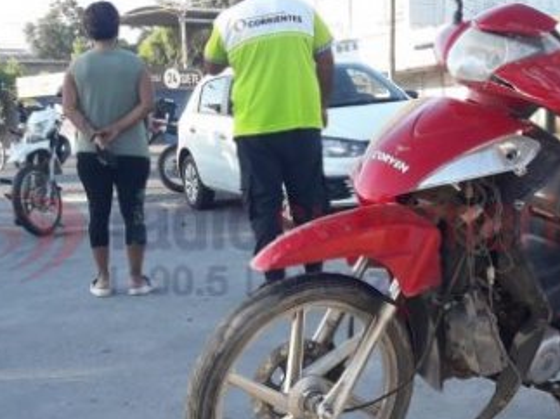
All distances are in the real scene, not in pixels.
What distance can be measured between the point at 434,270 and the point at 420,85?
121 feet

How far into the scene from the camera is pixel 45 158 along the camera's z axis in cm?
1044

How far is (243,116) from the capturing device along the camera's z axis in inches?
222

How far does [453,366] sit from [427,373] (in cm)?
9

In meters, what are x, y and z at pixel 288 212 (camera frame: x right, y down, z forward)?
(0.05, 0.01, 5.96)

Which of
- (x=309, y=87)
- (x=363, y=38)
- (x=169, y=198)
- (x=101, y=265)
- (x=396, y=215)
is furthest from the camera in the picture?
(x=363, y=38)

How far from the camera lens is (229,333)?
313 centimetres

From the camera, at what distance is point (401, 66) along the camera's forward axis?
3956 cm

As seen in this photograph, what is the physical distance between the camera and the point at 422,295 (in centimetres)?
339

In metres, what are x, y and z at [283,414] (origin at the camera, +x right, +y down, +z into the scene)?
(0.01, 0.66, 3.37)

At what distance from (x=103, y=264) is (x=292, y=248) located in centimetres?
385

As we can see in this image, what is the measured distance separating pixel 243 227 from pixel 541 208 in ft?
22.2

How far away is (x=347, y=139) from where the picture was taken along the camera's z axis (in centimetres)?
939

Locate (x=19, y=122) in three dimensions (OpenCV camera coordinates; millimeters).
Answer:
(-3613, -1215, 14798)

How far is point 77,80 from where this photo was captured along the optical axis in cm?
680

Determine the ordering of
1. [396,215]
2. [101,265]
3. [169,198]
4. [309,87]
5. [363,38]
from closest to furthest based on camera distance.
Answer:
[396,215] < [309,87] < [101,265] < [169,198] < [363,38]

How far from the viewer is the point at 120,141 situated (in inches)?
263

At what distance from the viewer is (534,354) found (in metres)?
3.48

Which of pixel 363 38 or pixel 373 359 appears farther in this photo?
pixel 363 38

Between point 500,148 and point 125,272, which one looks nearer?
point 500,148

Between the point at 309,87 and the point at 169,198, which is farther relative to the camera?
the point at 169,198

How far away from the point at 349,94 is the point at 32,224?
10.7 ft

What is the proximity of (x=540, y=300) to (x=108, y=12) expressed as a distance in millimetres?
4130
